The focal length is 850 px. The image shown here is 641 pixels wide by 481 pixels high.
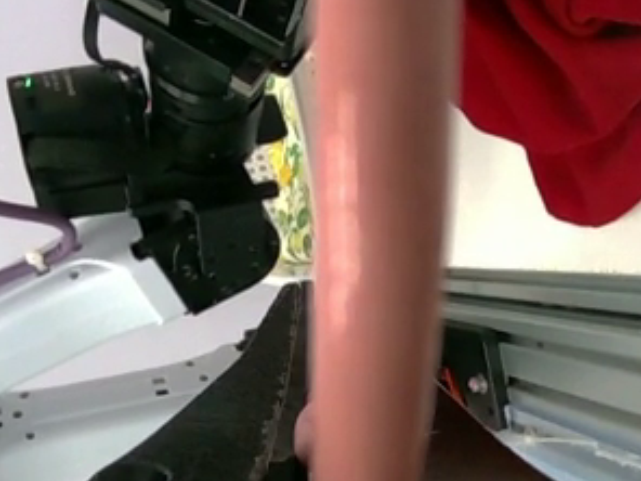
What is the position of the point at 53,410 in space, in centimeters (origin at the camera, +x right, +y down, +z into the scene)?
(-14.6, 9.3, 45.7)

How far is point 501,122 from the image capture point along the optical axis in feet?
1.195

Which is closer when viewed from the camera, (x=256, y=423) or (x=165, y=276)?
(x=256, y=423)

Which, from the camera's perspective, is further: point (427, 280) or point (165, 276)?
point (165, 276)

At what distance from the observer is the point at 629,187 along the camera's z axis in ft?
1.173

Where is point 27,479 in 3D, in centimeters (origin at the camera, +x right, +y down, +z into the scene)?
(-16.1, 13.1, 45.5)

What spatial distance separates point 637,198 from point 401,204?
0.321 m

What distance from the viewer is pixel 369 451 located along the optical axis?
0.227 ft

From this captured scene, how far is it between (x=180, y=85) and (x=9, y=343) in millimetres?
163

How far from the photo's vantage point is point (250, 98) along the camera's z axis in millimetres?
369

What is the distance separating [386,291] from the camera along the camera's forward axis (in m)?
0.065

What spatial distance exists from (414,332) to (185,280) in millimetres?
368

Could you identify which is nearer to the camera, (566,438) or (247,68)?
(247,68)

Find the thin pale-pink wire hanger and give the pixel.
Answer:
(382, 113)

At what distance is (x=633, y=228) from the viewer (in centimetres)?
36.9

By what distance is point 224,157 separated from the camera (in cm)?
39.7

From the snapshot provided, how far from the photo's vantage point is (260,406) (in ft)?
0.326

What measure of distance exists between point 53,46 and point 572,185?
673 millimetres
